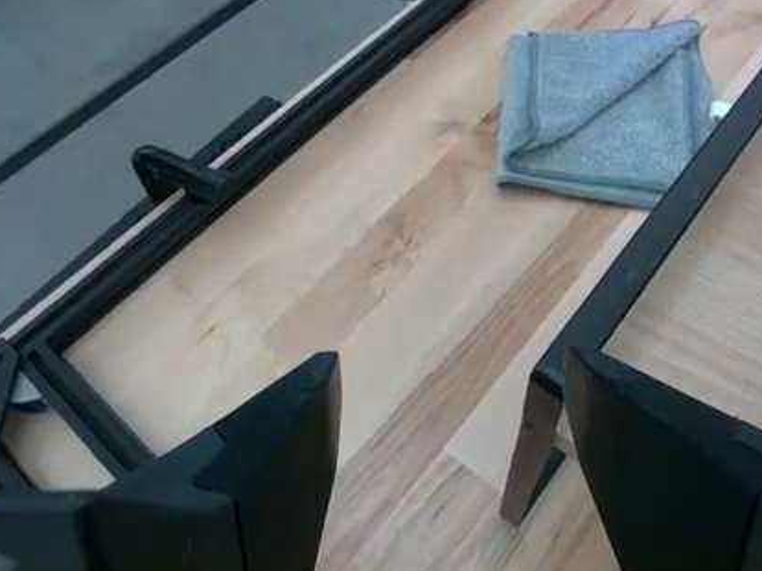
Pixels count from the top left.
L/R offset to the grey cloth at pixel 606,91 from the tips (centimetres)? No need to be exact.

15 right

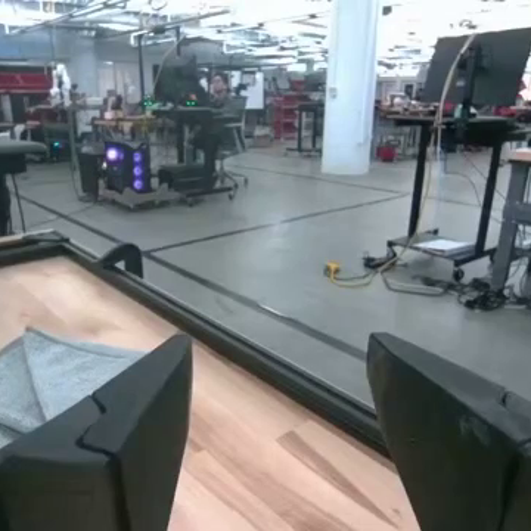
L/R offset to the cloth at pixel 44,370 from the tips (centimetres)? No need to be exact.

18 left

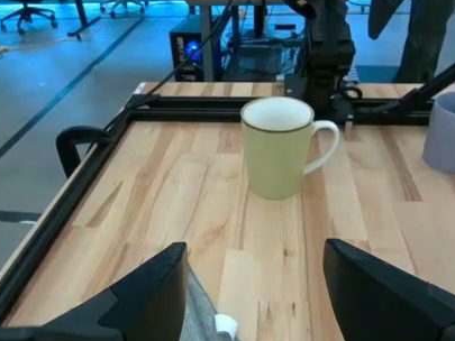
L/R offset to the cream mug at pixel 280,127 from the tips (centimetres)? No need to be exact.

7 right

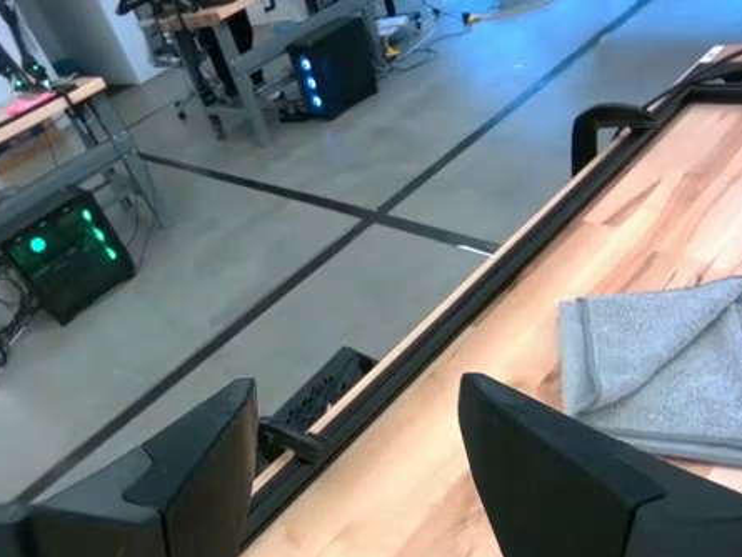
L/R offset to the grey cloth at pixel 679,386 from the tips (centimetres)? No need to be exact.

27 right

